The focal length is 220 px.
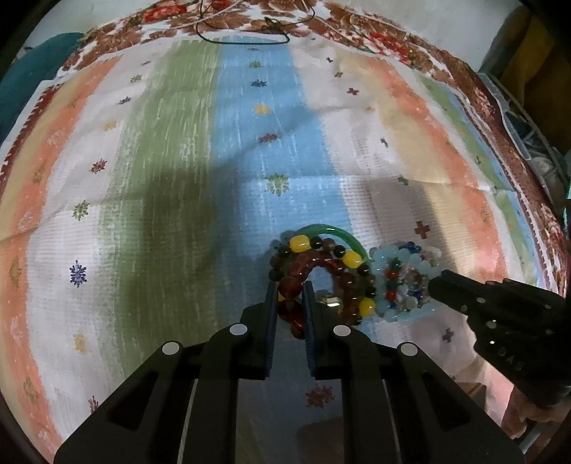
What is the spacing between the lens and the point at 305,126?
216 millimetres

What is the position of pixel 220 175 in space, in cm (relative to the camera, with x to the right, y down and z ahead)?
(-6.0, -5.2, 17.9)

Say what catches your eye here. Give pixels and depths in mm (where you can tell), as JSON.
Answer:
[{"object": "red bead bracelet", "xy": [303, 265]}, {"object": "brown-and-yellow bead bracelet", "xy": [351, 258]}, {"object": "wire rack", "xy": [531, 142]}, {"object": "thin dark cord", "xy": [246, 43]}, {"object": "green bangle", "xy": [338, 233]}, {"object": "striped cloth", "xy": [160, 160], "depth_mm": 173}]

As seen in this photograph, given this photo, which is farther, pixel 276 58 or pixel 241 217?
pixel 276 58

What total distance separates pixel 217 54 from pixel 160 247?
333 mm

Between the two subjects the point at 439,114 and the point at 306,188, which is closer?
the point at 306,188

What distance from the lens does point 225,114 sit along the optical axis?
20.8cm

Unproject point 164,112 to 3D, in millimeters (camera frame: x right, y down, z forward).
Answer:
(-144, -142, 194)

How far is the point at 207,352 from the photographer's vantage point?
0.063 m

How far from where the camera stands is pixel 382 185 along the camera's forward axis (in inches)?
8.19

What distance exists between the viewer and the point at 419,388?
4.5 centimetres

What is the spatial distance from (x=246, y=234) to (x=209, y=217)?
0.107 ft

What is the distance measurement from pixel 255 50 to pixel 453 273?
1.397ft

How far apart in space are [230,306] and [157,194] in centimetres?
11.2

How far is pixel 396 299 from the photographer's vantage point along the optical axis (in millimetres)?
167

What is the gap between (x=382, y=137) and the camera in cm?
23.8

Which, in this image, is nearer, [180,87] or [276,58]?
[180,87]

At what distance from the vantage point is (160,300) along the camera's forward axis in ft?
0.436
